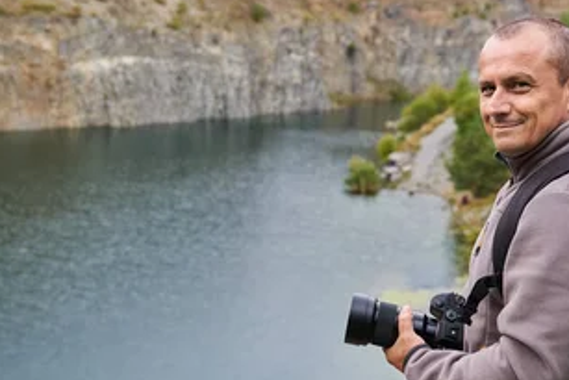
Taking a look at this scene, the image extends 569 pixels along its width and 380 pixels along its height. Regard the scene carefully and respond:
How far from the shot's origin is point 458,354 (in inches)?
95.9

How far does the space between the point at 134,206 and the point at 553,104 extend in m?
26.5

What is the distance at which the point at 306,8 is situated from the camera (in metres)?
69.5

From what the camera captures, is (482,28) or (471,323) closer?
(471,323)

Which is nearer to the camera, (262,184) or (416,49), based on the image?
(262,184)

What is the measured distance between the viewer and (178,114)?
5554cm

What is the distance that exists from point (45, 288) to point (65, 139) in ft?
86.4

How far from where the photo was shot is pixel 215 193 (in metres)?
31.6

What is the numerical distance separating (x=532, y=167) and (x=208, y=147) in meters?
42.4

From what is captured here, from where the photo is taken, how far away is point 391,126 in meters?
55.5

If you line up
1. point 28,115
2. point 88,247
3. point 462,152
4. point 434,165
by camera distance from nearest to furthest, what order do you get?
point 88,247 < point 462,152 < point 434,165 < point 28,115

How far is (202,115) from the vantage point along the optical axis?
5704cm

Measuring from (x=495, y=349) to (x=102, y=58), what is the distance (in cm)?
5041

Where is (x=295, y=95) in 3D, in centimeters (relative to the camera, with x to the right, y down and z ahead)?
(82, -678, 6578)

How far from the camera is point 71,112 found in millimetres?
49500

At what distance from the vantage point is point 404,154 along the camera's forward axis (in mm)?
39861

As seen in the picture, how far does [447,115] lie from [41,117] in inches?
828

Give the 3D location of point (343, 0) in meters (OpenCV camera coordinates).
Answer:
(4.93, -15.64, 75.77)

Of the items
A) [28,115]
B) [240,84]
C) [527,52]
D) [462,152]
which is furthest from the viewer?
[240,84]

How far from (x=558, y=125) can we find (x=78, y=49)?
163ft

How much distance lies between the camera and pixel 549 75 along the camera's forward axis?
251 centimetres

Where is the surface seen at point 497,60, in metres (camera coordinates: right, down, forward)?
(0.60, -0.36, 2.53)

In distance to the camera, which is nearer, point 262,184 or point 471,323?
point 471,323
